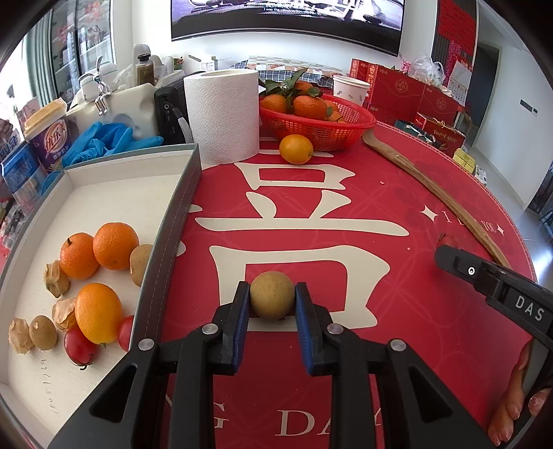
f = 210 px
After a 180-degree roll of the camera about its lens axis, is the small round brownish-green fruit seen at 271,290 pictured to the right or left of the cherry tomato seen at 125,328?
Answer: Left.
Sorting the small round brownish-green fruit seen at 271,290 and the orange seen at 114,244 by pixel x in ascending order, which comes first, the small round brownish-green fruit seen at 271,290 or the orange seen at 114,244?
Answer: The orange.
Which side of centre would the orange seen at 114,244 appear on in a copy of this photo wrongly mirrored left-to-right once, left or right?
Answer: Right.
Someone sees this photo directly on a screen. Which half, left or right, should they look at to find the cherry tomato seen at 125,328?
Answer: Left.
